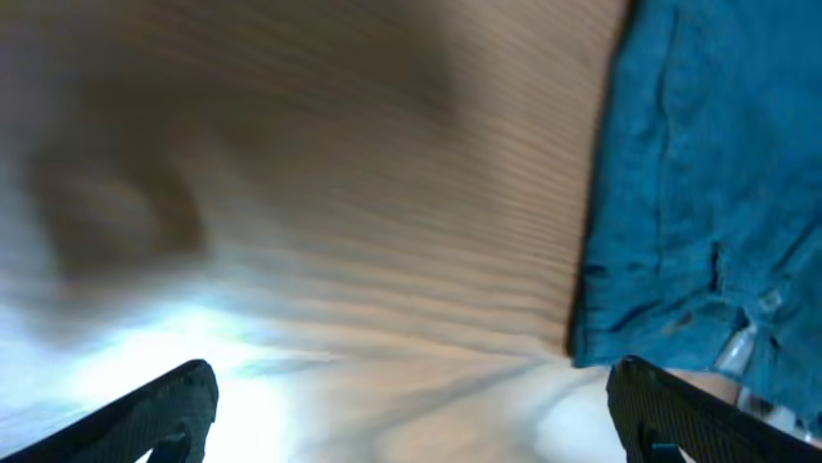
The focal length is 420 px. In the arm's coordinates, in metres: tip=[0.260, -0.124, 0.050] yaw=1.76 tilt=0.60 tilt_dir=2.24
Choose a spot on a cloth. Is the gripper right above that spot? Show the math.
Cloth: at (703, 261)
Where the gripper would land: (319, 298)
Offset right in the picture: about 0.252 m
Offset up in the picture: about -0.018 m (measured parallel to the ground, though from here the point appears above the landing spot)
Picture right, in the arm's axes = (cos(yaw), sin(yaw)) = (cos(1.76), sin(1.76)) = (-0.188, 0.982)
Picture up, in the arm's axes = (-sin(yaw), cos(yaw)) = (-0.982, -0.188)
Move = offset right * picture right + offset up * picture up = 0.252 * (-0.188, 0.982) + (-0.018) * (-0.982, -0.188) = (-0.030, 0.251) m
Target = tip + move = (0.260, -0.124) + (-0.030, 0.251) = (0.230, 0.127) m
Distance to move = sqrt((-0.030)^2 + 0.251^2) = 0.253 m
Lined up (within 0.02 m)? 0.253 >= 0.02, so no
